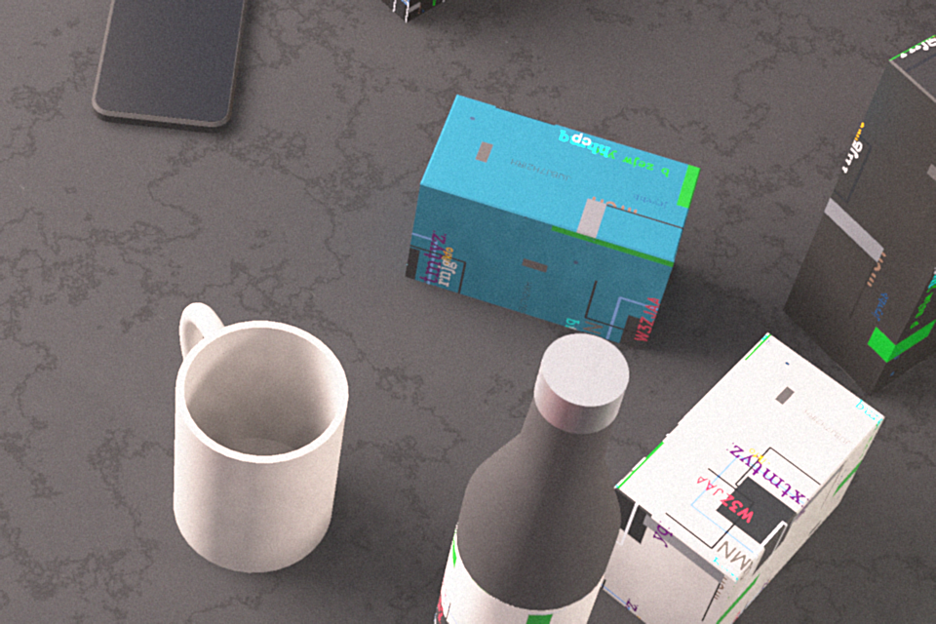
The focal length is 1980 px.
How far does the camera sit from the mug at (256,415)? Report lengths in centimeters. 89.4 cm
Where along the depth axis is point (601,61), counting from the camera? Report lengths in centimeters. 108.8 cm
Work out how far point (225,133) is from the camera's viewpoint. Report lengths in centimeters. 102.2 cm
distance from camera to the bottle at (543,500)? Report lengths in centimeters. 70.9 cm
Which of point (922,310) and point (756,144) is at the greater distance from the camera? point (756,144)
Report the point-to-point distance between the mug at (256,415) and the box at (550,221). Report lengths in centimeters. 16.2 cm
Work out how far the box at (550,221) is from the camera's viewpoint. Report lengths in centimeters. 91.9 cm
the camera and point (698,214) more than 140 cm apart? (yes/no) no
